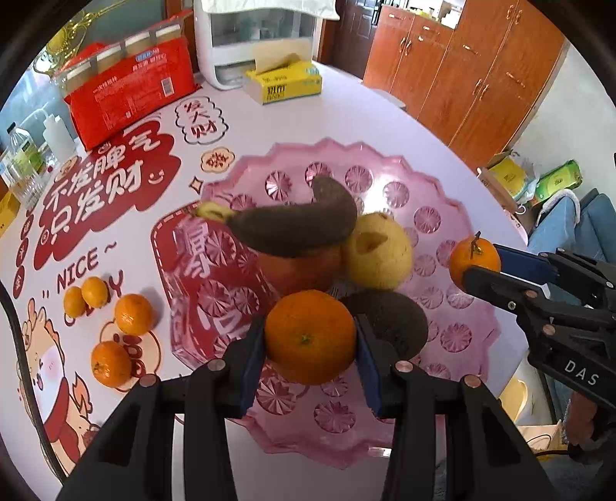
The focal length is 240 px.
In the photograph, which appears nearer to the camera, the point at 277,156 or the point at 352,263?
the point at 352,263

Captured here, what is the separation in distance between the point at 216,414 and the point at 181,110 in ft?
1.67

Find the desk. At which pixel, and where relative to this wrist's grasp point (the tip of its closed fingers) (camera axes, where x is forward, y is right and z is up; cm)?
(385, 127), offset (24.0, 14.6, 28.2)

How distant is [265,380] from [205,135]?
357mm

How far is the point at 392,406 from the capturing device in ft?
0.20

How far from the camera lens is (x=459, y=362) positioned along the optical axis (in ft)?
0.49

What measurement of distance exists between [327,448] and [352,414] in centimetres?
3.5

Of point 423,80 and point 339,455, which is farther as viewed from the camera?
point 423,80

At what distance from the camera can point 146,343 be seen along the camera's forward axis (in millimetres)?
180

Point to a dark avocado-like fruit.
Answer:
(389, 320)

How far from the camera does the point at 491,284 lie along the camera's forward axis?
0.334 feet

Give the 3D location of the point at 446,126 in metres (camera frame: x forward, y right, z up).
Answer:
(1.305, 1.026, 0.991)

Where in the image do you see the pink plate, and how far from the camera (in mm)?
[477,339], 151 mm

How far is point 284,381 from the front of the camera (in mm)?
153

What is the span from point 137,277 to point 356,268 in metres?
0.22

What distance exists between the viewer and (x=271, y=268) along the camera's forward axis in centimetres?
17.2

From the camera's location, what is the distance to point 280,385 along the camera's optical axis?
0.15m

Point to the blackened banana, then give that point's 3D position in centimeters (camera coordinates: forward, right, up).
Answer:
(293, 227), at (13.2, -0.7, 1.9)

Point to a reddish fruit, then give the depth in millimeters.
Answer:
(304, 268), 168 millimeters

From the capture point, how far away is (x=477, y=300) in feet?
0.56

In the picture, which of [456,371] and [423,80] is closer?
[456,371]

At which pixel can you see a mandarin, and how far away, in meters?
(310, 337), 0.093 meters

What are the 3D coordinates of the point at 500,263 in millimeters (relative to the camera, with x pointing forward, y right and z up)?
(118, 129, -2)
